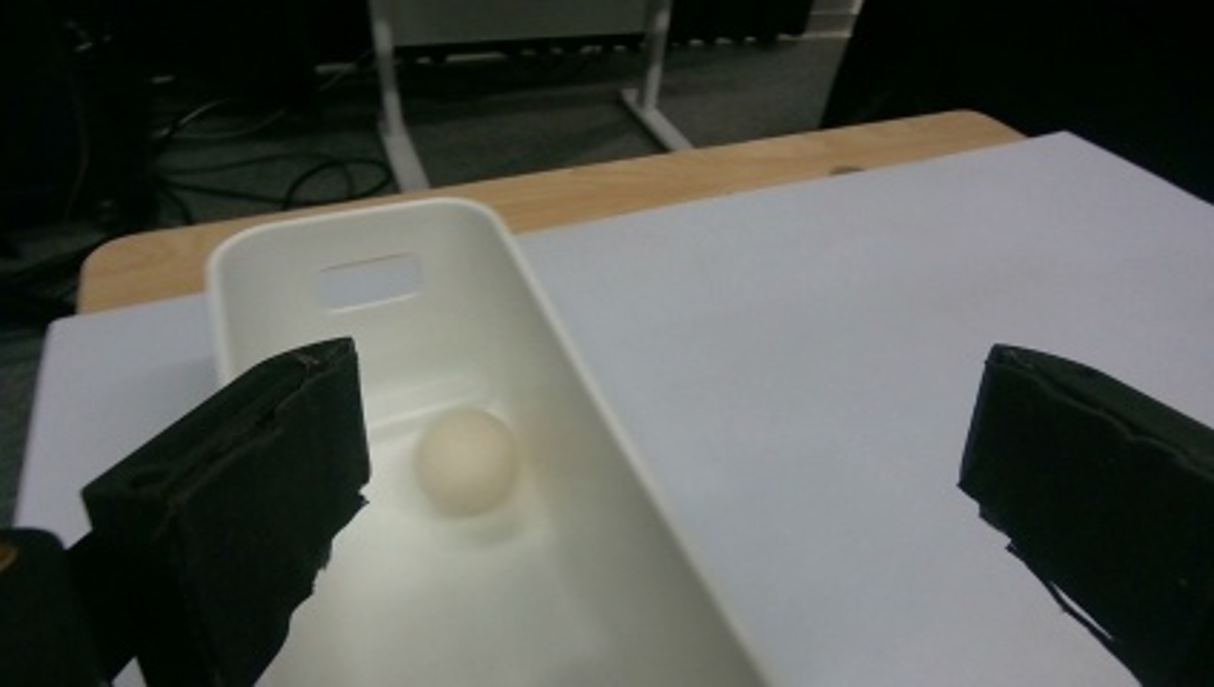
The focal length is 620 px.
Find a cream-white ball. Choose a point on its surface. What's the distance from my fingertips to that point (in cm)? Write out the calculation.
Where the fingertips would meet: at (659, 385), depth ≈ 11.4 cm
Cream-white ball: at (465, 465), depth ≈ 24.0 cm
Ahead = object depth - fingertip depth = 24.0 - 11.4 = 12.6 cm
Right of the fingertips ≈ -6.4 cm
Down from the fingertips ≈ 3.9 cm
Total distance = sqrt(ahead^2 + right^2 + down^2) = sqrt(12.6^2 + (-6.4)^2 + 3.9^2) = 14.7 cm
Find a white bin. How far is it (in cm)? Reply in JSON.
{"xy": [536, 593], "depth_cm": 23.2}
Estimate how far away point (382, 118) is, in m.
1.678
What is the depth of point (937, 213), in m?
0.463
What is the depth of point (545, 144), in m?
1.784
